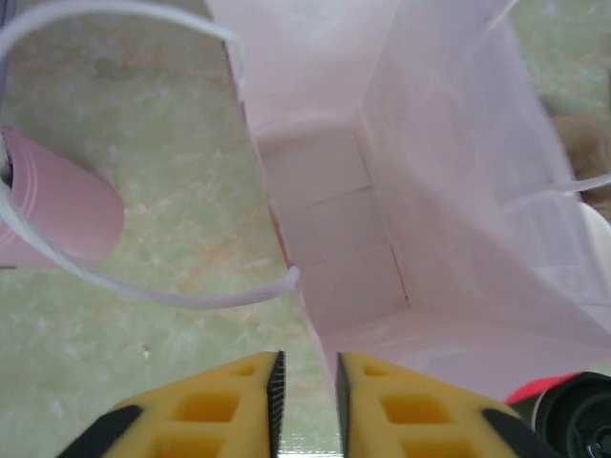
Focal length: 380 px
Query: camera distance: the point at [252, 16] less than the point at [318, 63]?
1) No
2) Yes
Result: 2)
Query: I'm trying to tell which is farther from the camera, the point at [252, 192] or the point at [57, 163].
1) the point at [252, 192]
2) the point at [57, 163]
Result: 1)
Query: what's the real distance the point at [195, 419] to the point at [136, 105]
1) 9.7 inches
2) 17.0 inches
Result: 2)
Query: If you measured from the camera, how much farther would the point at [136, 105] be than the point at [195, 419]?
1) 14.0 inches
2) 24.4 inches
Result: 1)
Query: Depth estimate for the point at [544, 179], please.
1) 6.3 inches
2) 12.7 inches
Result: 1)
